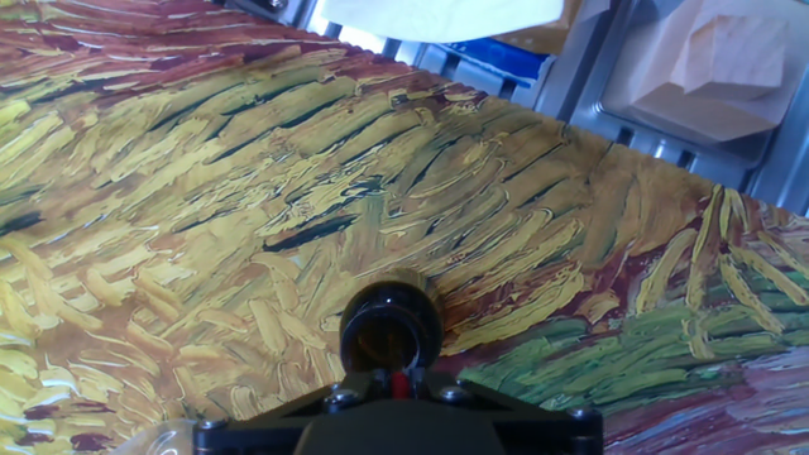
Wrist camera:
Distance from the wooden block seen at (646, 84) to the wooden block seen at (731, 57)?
0.067 metres
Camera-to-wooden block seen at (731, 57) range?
0.253 metres
